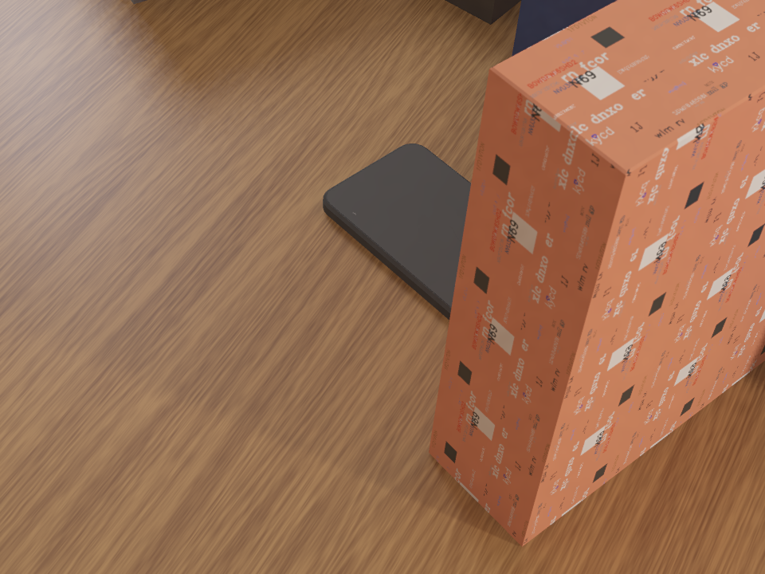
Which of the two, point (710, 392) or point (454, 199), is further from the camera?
point (454, 199)

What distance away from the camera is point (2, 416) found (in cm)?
59.4

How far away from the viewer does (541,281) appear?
462mm

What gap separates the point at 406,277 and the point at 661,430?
0.143m

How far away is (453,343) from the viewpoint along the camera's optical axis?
0.530m

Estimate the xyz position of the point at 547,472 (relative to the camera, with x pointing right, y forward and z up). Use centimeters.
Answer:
(6.5, 52.7, -7.2)

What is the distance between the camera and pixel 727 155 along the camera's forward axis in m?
0.445

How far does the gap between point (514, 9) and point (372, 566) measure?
1.250 ft

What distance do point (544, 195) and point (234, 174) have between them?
0.294 metres

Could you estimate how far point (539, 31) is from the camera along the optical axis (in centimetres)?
67.4

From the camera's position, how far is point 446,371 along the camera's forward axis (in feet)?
1.790

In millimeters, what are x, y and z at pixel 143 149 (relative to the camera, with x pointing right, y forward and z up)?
(-125, 707, 72)

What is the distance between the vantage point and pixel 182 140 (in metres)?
0.713

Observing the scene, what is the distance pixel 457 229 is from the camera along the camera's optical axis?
673mm

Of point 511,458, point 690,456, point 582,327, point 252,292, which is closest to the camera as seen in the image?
point 582,327

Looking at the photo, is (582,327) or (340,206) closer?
(582,327)

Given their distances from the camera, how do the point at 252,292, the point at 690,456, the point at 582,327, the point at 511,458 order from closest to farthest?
the point at 582,327 → the point at 511,458 → the point at 690,456 → the point at 252,292

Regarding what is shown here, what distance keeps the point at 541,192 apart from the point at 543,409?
0.099m

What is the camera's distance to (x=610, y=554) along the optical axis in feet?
1.864

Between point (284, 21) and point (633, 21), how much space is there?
37.0 centimetres

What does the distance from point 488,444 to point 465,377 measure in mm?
32

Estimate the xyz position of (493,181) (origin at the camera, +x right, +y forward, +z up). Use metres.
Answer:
(0.038, 0.456, 0.036)
